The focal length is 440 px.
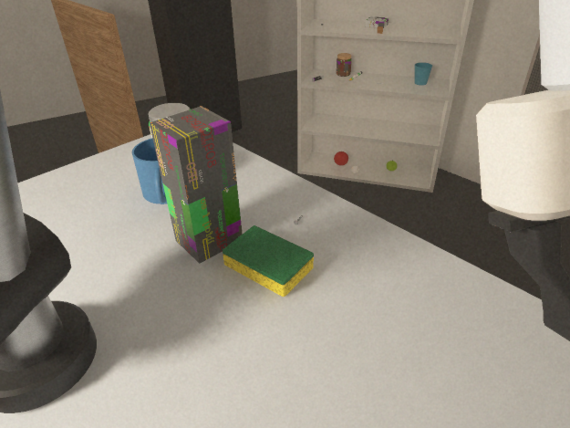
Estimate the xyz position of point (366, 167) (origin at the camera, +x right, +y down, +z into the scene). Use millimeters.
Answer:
(454, -261, 2433)

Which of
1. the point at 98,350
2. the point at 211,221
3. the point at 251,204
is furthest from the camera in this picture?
the point at 251,204

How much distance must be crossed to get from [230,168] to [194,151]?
6.1 centimetres

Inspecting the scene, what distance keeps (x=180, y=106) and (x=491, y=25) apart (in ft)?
5.67

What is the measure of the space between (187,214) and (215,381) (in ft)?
0.67

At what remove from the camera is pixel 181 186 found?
0.52 m

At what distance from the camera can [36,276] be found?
1.276 ft

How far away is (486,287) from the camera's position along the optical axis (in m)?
0.54

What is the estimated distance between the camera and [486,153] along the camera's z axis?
202 millimetres

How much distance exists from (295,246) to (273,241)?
0.03m

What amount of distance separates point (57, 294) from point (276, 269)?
279mm

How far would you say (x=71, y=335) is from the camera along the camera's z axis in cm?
45.3

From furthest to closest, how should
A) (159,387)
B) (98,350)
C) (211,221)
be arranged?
1. (211,221)
2. (98,350)
3. (159,387)

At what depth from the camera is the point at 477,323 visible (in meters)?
0.50

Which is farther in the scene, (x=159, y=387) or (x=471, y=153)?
(x=471, y=153)

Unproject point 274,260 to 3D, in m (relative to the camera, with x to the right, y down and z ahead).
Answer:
(-0.014, 0.059, 0.549)

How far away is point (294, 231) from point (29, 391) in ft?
1.21

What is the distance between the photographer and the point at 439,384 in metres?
0.44

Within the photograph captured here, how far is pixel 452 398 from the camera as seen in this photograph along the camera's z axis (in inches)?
16.71

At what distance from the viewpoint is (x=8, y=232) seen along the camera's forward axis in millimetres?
340

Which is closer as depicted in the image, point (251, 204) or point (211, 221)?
point (211, 221)

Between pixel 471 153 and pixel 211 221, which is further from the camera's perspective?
pixel 471 153

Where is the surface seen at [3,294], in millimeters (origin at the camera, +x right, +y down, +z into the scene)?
(-232, 66, 360)
